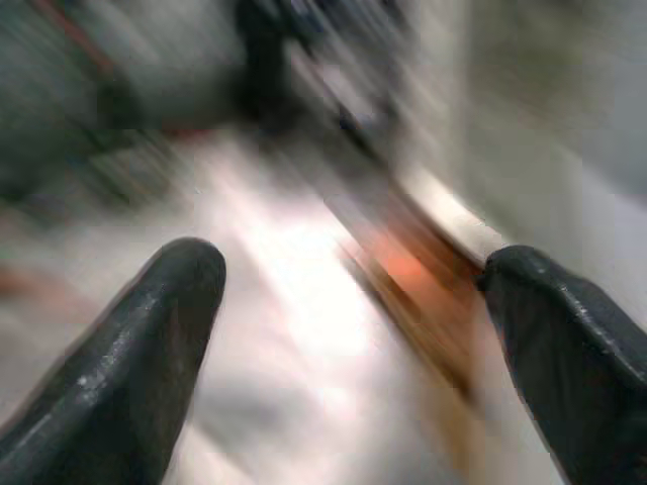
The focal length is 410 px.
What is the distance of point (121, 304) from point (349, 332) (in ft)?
2.988

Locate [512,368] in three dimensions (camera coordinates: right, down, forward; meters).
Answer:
(0.043, 0.030, 0.091)

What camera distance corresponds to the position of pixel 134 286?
7.2cm

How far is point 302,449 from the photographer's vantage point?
80.7cm

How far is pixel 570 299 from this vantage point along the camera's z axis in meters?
0.072

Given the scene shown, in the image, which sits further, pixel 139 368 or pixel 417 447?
pixel 417 447

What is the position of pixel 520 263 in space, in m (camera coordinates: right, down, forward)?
(0.043, 0.006, 0.088)

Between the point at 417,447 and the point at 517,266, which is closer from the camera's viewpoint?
the point at 517,266

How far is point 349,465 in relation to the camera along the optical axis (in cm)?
79.1

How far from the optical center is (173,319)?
0.071 meters

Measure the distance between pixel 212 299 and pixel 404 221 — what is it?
3.143 ft

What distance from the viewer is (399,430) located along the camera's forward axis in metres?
0.819

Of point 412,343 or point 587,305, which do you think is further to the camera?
point 412,343

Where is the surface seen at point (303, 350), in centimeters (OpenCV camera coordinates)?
(-4.0, 25.9, 92.9)

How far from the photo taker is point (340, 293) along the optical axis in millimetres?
1026

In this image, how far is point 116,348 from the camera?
0.196ft

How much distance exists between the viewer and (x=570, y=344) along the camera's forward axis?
6.9cm

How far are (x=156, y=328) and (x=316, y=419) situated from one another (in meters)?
0.851

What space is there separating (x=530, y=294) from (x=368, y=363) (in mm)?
860

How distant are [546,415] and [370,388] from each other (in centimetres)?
84.1

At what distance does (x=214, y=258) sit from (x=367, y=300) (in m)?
0.931

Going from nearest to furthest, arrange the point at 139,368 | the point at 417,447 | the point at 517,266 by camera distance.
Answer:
1. the point at 139,368
2. the point at 517,266
3. the point at 417,447

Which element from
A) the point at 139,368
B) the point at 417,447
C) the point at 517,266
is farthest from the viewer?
the point at 417,447
